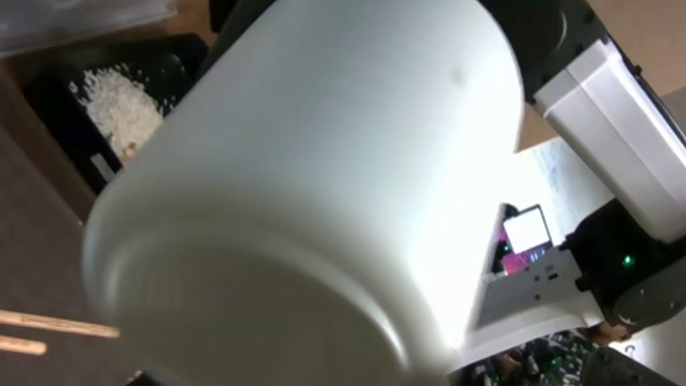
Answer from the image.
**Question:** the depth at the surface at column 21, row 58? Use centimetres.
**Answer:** Looks like 40.3 centimetres.

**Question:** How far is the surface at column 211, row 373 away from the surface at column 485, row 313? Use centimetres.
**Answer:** Best guess: 36.6 centimetres.

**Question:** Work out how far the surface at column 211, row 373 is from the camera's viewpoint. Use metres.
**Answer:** Depth: 0.076 metres.

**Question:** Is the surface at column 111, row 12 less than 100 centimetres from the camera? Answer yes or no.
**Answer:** Yes.

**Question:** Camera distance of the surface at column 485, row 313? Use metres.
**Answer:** About 0.401 metres.

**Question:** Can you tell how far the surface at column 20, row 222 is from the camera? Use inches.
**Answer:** 13.6 inches from the camera.

